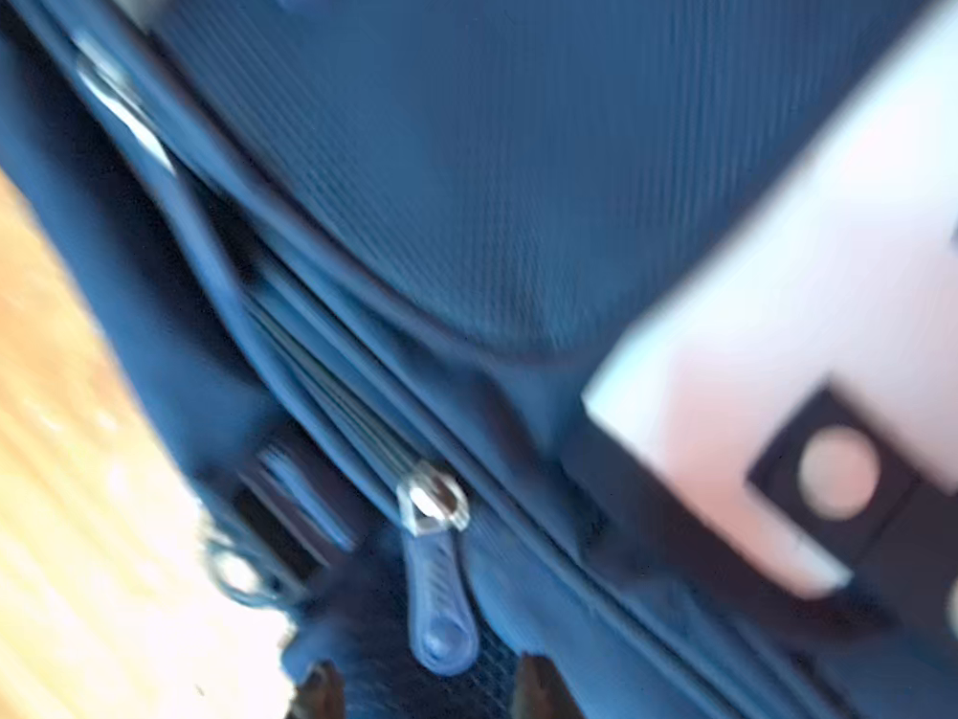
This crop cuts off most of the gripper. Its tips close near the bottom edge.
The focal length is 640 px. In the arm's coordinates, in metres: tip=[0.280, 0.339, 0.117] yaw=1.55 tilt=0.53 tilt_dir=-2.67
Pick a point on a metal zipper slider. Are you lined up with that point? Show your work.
Metal zipper slider: at (430, 496)
Where the gripper would land: (482, 574)
Error right in the picture ≈ -0.010 m
Error up in the picture ≈ 0.017 m
Picture right, in the arm's axes = (cos(yaw), sin(yaw)) = (cos(1.55), sin(1.55)) = (0.021, 1.000)
Picture up, in the arm's axes = (-sin(yaw), cos(yaw)) = (-1.000, 0.021)
Move = error right × picture right + error up × picture up = -0.010 × (0.021, 1.000) + 0.017 × (-1.000, 0.021) = (-0.017, -0.010) m
New position = tip + move = (0.280, 0.339) + (-0.017, -0.010) = (0.263, 0.329) m
Distance to move = √((-0.017)² + (-0.010)²) = 0.01972 m
Lined up (within 0.02 m)? 0.01972 < 0.02, so yes
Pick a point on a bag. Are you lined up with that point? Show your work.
Bag: at (698, 189)
Where the gripper would land: (482, 574)
Error right in the picture ≈ 0.042 m
Error up in the picture ≈ 0.074 m
Picture right, in the arm's axes = (cos(yaw), sin(yaw)) = (cos(1.55), sin(1.55)) = (0.021, 1.000)
Picture up, in the arm's axes = (-sin(yaw), cos(yaw)) = (-1.000, 0.021)
Move = error right × picture right + error up × picture up = 0.042 × (0.021, 1.000) + 0.074 × (-1.000, 0.021) = (-0.073, 0.044) m
New position = tip + move = (0.280, 0.339) + (-0.073, 0.044) = (0.207, 0.383) m
Distance to move = √((-0.073)² + 0.044²) = 0.085 m
Lined up (within 0.02 m)? 0.085 ≥ 0.02, so no
